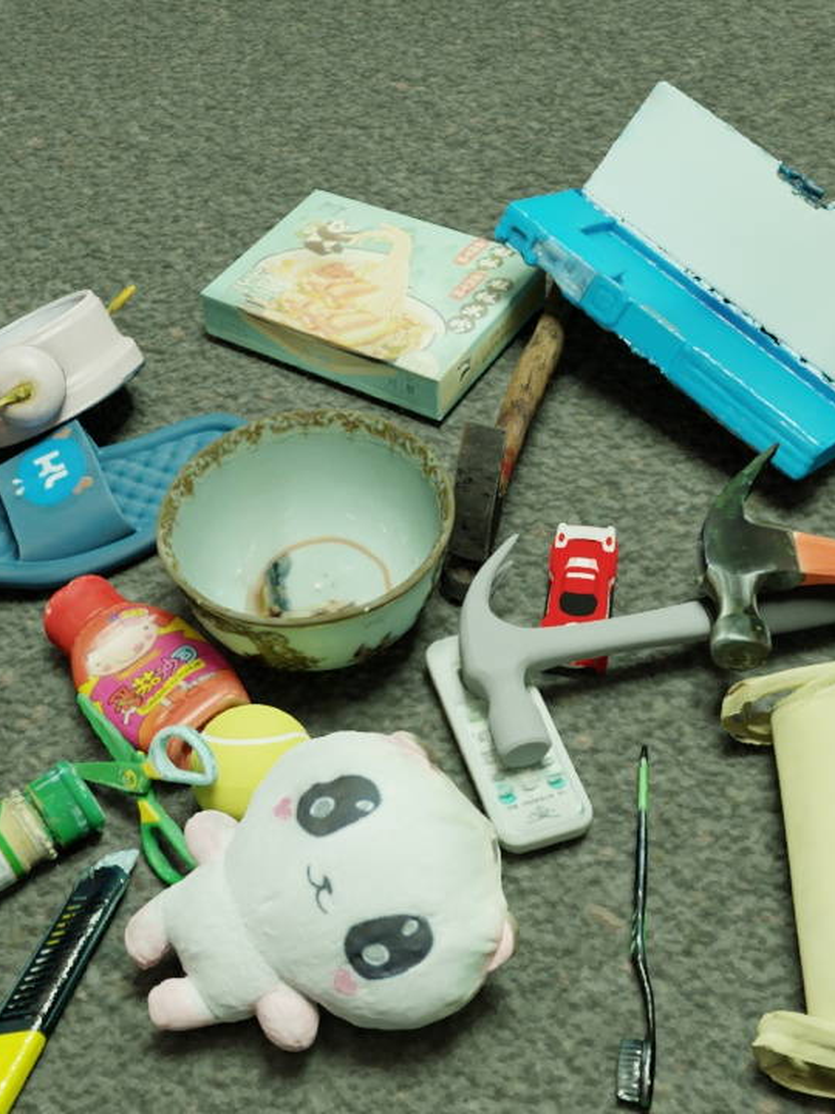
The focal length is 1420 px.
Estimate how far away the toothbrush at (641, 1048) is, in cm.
67.7
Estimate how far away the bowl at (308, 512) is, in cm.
78.8
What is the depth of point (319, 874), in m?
0.605
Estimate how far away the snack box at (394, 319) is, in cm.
97.5
